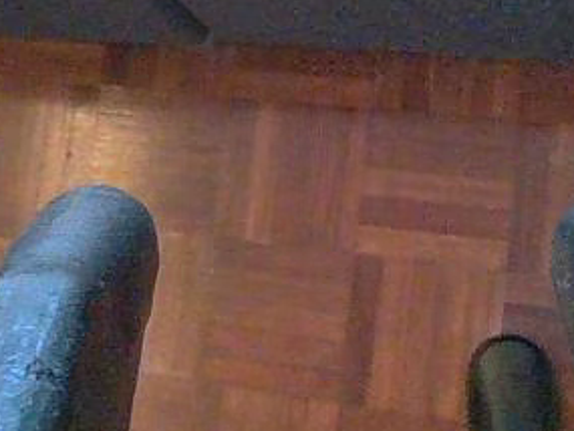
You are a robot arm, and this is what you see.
From where this photo was taken, how far away is the parquet floor near (315, 228) in centimeters? Digits only.

70.8

Tell me how far into the scene point (33, 109) sits, measured from the camera. Report lengths in centimeters. Digits only.

76.7

Does point (440, 89) appear deeper in the image than point (111, 393)?

Yes

If I'm looking through this camera, how far away is point (417, 323) in centimeters? Digits only.

68.7

When you look at this photo, can you tell me which of the two, point (522, 347) or point (85, 144), is positioned farther away from the camera that took it?

point (85, 144)

Find the distance between point (421, 87) and the camera. Report lengths in centimeters. Digits only.

69.4

